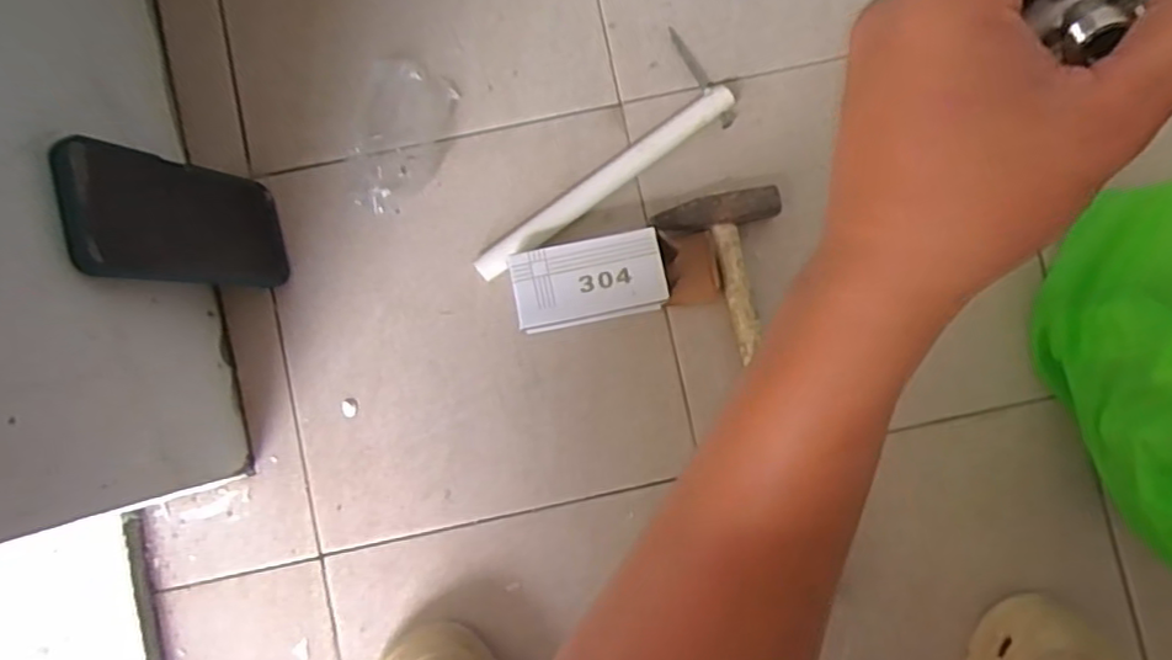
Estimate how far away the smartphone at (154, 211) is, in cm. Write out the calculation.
Edge pixels: (57, 205), (279, 218)
Actual span across the view ~ 14.8 cm
Span in the image = sqrt((279 - 57)**2 + (218 - 205)**2) = 222 px
Focal length ~ 730 px
Depth = focal length * actual span / span in the image = 730 * 14.8 / 222 = 48.7 cm
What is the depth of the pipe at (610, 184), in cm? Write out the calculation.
Edge pixels: (479, 274), (730, 91)
Actual span across the view ~ 24.2 cm
Span in the image = sqrt((730 - 479)**2 + (274 - 91)**2) = 311 px
Depth = focal length * actual span / span in the image = 730 * 24.2 / 311 = 56.8 cm
